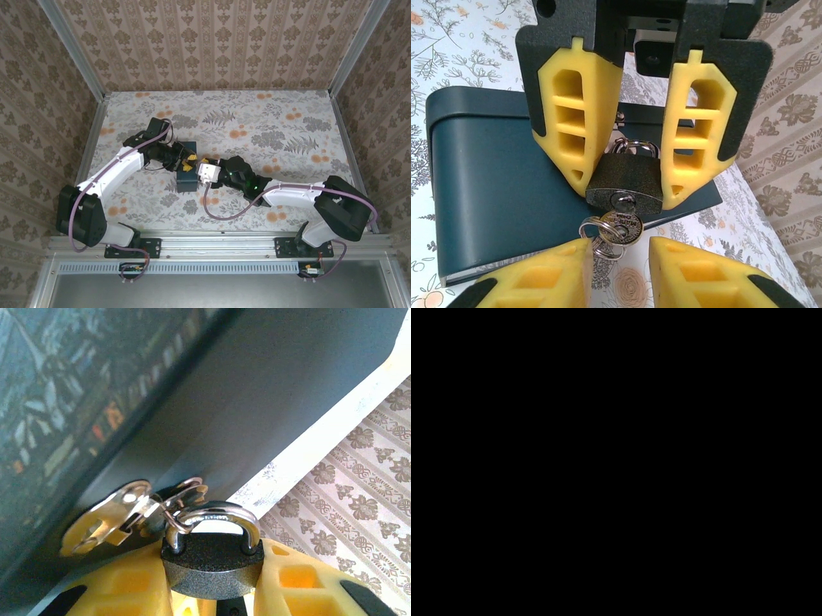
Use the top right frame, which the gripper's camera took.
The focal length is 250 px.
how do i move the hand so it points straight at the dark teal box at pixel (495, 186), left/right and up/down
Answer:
50 mm to the left and 18 mm up, then it's aligned.
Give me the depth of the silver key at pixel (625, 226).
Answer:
96 mm from the camera.
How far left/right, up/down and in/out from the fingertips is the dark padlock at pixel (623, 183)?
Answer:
Estimate: 1 mm to the right, 18 mm up and 17 mm forward.
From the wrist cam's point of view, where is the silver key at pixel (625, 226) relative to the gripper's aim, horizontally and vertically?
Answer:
The offset is 1 mm to the right and 6 mm up.
